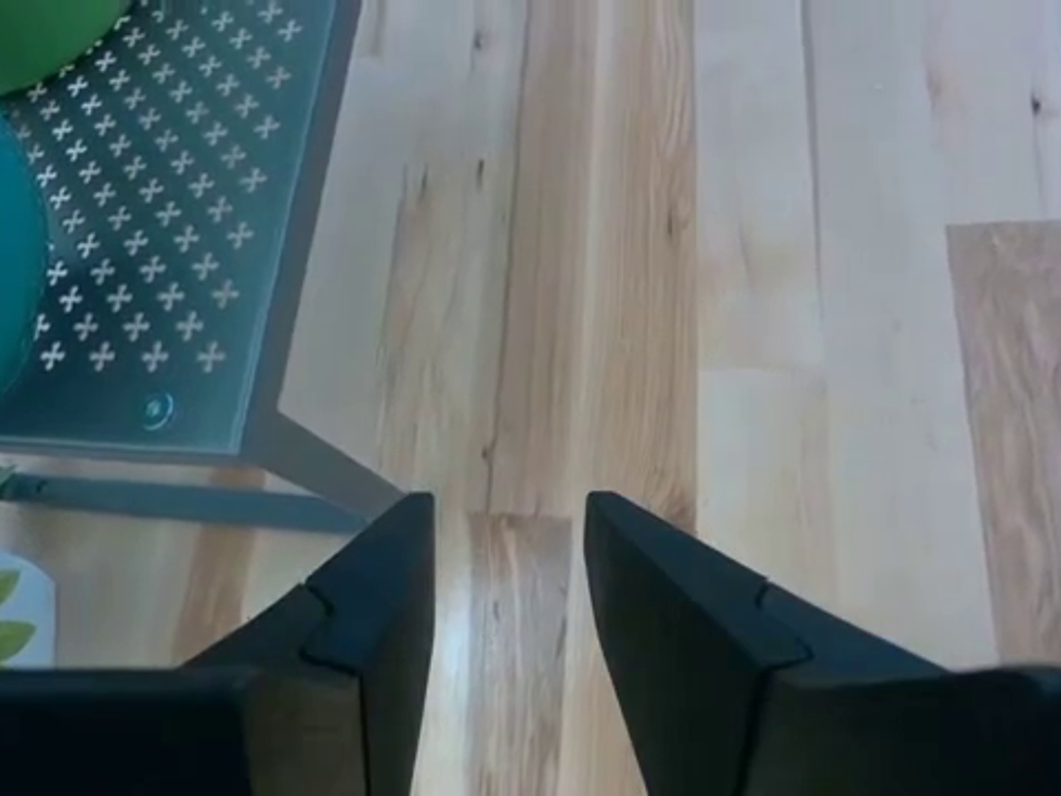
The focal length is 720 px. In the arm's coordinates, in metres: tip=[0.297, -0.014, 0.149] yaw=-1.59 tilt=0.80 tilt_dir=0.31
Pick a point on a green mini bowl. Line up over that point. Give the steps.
Green mini bowl: pixel (25, 36)
Going straight down, the gripper lands at: (623, 629)
Offset right in the image: about -0.132 m
Offset up in the image: about 0.145 m
Image right, in the arm's axes = (cos(yaw), sin(yaw)) = (cos(-1.59), sin(-1.59)) = (-0.019, -1.000)
Image up, in the arm's axes = (-sin(yaw), cos(yaw)) = (1.000, -0.019)
Move = offset right * image right + offset up * image up = -0.132 * (-0.019, -1.000) + 0.145 * (1.000, -0.019) = (0.148, 0.129) m
New position = tip + move = (0.297, -0.014) + (0.148, 0.129) = (0.445, 0.115) m
Length of the move = sqrt(0.148^2 + 0.129^2) = 0.196 m
Already lined up (within 0.02 m)? 0.196 >= 0.02, so no
